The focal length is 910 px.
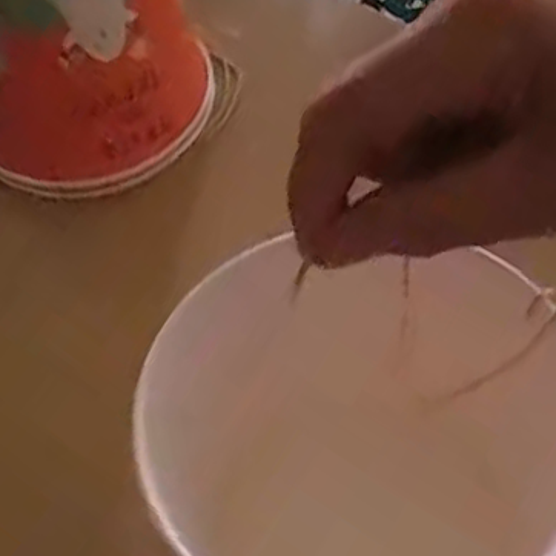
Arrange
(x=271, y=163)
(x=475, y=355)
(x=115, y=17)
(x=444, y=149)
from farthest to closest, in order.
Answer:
(x=271, y=163) → (x=115, y=17) → (x=475, y=355) → (x=444, y=149)

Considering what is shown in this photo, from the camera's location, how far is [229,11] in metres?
0.632

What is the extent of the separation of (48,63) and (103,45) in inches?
1.35

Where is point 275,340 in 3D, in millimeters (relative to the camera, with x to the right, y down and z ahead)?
(-1, 25, 363)

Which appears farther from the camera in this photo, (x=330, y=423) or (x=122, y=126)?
(x=122, y=126)

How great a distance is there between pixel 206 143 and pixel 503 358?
296 millimetres

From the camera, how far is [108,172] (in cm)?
55.6

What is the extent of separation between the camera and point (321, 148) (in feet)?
0.754

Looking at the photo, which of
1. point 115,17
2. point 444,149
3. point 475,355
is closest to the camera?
point 444,149

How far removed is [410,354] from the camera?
0.368 m

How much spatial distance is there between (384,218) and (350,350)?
13.5 cm

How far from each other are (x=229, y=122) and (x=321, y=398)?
285 millimetres

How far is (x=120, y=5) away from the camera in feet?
1.587

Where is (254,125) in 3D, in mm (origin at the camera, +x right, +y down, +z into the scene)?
(-16, -103, 609)

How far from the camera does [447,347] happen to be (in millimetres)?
368

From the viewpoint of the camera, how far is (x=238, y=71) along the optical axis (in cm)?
61.8

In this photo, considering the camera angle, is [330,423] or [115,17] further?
[115,17]

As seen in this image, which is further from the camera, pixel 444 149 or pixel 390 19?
pixel 390 19

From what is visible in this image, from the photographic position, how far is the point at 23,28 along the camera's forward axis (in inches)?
18.96

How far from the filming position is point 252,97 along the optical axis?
0.614 meters

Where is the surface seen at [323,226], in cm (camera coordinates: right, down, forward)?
(1.2, -1.4, 24.2)

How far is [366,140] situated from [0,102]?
354 mm

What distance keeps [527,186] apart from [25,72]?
35.5 cm
